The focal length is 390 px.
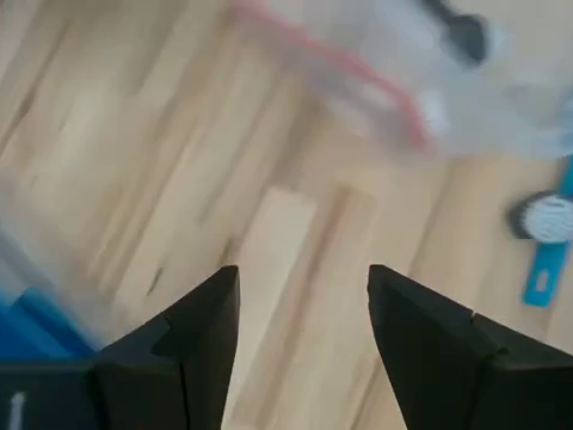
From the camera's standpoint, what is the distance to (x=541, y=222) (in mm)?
316

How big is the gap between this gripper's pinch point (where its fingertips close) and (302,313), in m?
0.199

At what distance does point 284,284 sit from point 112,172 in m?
0.154

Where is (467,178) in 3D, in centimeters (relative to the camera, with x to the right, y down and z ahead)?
(15.6, -3.1, 33.9)

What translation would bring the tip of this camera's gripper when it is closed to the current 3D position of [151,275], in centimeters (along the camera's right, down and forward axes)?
(-10.6, 2.4, 17.0)

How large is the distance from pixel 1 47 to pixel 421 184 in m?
0.340

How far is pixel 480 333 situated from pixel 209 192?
24.6 cm

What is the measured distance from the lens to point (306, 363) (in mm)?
298

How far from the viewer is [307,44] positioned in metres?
0.318

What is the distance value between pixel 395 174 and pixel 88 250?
0.808 feet

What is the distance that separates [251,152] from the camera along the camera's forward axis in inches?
11.89

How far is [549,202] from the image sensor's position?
31.6 centimetres

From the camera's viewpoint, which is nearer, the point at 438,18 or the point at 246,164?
the point at 246,164

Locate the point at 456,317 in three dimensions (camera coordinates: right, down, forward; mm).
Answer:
(32, 20, 75)

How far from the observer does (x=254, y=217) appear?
29.9cm

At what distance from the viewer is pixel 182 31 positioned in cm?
29.8

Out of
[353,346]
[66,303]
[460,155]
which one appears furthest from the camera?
[460,155]

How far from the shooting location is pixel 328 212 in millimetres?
311

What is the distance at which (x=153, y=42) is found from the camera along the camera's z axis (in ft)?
0.962

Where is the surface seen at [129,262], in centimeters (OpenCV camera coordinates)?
(-11.5, 3.5, 27.8)

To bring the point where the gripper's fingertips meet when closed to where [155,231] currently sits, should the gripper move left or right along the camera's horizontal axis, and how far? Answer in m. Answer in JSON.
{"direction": "left", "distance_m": 0.103}

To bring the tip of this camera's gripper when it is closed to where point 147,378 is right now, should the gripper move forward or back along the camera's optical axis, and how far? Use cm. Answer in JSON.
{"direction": "back", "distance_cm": 6.3}

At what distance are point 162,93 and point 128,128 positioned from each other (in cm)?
3.7

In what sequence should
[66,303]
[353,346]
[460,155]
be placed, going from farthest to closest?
[460,155]
[353,346]
[66,303]

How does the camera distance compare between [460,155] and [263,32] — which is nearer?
[263,32]
